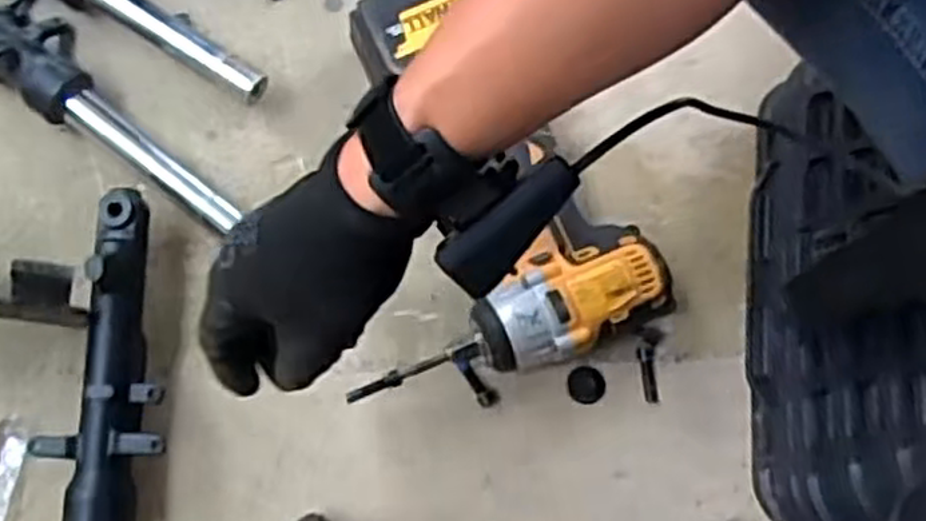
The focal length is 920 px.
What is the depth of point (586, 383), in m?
0.591
